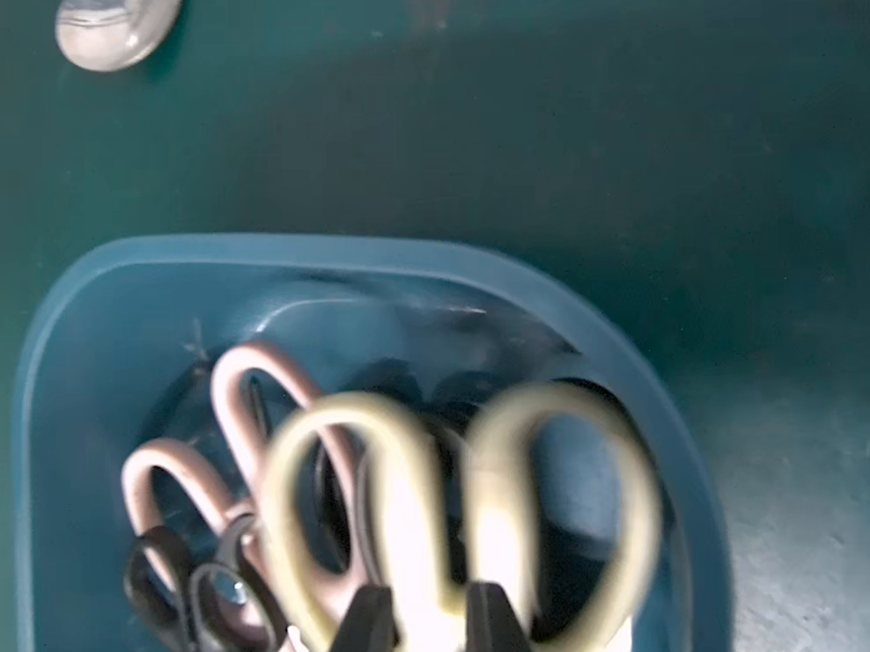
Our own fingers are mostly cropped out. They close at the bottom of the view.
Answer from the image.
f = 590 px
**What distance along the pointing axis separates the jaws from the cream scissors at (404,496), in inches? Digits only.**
1.5

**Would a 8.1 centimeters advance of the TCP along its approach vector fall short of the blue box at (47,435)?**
no

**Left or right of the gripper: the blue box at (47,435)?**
left

